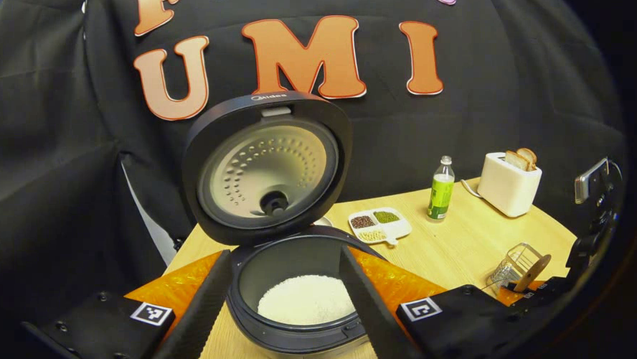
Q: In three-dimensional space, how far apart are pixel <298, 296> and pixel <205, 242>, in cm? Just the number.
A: 40.1
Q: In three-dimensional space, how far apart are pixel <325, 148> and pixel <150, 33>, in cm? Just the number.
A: 80.7
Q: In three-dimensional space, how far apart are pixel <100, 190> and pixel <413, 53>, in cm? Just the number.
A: 125.6
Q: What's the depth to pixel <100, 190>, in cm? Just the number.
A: 56.9
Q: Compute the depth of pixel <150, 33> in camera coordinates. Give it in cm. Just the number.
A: 48.1
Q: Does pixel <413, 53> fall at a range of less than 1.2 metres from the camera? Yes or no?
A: Yes.
